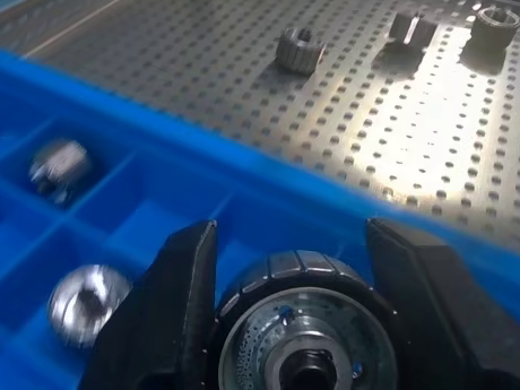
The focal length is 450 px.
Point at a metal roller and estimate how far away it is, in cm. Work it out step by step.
Pixel: (302, 355)
Opposite edges: (209, 356), (398, 356)
Apparent span = 398 - 209 = 189 px
True span ≈ 3.3 cm
Depth = focal length * true span / apparent span = 450 * 3.3 / 189 = 7.9 cm
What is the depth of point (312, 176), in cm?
19.0
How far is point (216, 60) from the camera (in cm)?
36.6
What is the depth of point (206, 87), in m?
0.34
